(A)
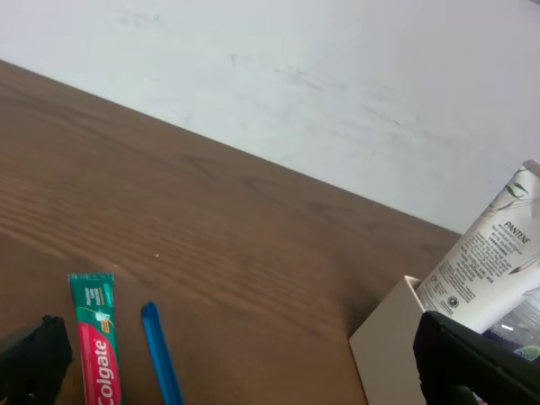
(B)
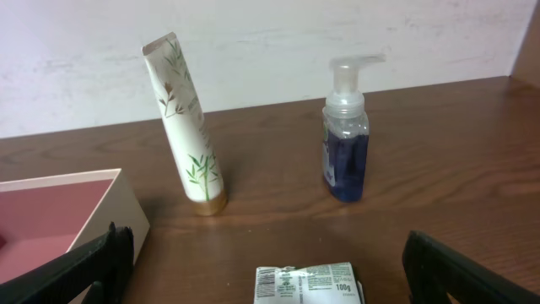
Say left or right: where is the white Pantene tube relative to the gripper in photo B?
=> left
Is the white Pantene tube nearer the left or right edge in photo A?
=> right
